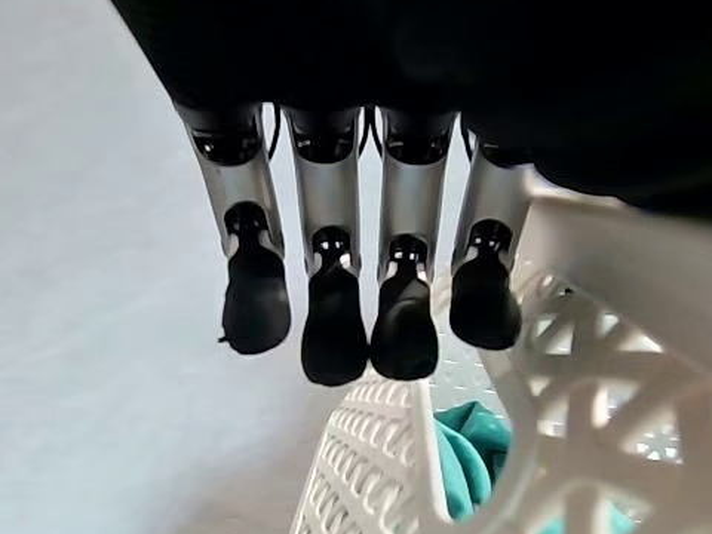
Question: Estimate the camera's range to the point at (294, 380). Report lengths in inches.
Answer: 20.6 in

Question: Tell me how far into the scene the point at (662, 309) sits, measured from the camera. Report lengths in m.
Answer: 0.084 m

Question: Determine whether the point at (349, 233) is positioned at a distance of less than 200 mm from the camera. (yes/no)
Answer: yes

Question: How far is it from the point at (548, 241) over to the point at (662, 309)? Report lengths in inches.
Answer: 1.2 in

